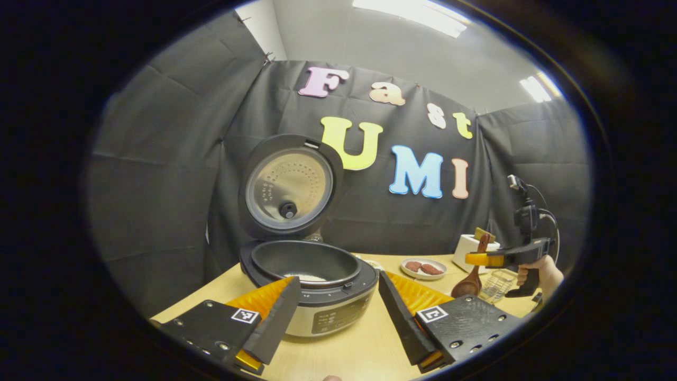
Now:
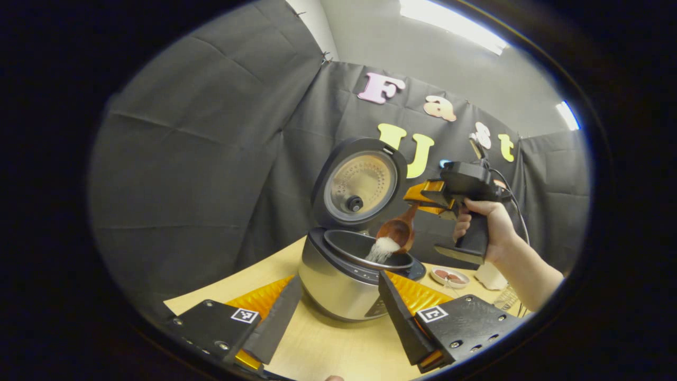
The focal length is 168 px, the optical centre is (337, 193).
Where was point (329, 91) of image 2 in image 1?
[269, 92]
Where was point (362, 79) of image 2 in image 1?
[303, 75]
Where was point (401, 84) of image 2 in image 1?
[344, 75]
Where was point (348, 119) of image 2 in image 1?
[289, 117]
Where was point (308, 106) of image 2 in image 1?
[247, 111]
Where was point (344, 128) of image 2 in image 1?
[285, 128]
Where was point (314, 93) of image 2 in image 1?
[254, 96]
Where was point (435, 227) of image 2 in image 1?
[399, 216]
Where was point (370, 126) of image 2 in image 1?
[312, 122]
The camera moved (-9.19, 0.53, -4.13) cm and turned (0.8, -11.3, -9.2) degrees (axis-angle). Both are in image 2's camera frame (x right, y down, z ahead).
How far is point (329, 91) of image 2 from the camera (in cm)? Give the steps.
In image 1: (269, 92)
Lens distortion: too large to triangulate
Depth by eye ≈ 92.3 cm
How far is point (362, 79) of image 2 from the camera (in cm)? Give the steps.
In image 1: (303, 75)
Lens distortion: too large to triangulate
Depth by eye ≈ 94.8 cm
